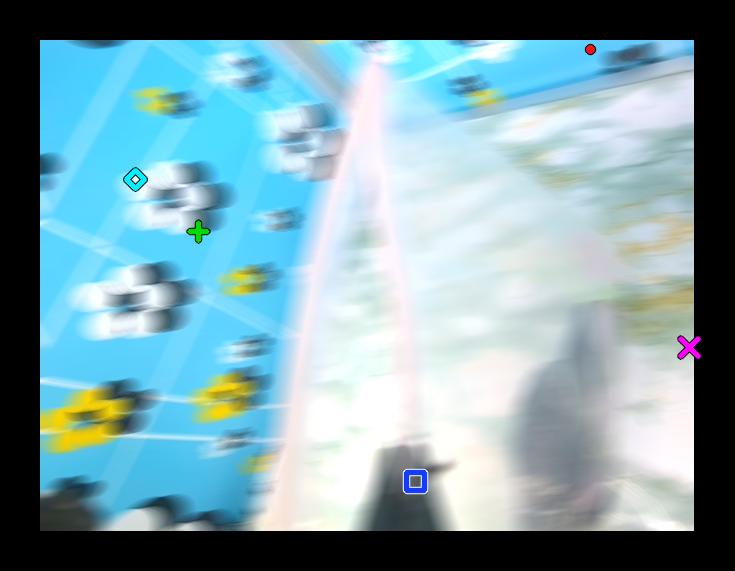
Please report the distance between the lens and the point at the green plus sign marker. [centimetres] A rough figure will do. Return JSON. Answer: {"value_cm": 50}
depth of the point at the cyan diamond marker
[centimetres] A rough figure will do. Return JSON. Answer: {"value_cm": 44}
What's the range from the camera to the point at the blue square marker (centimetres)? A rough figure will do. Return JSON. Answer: {"value_cm": 8}
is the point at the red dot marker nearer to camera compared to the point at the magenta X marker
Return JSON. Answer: {"value": false}
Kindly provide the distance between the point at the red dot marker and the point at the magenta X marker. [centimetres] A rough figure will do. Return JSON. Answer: {"value_cm": 34}
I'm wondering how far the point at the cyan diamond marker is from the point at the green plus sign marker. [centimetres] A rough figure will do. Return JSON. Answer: {"value_cm": 9}
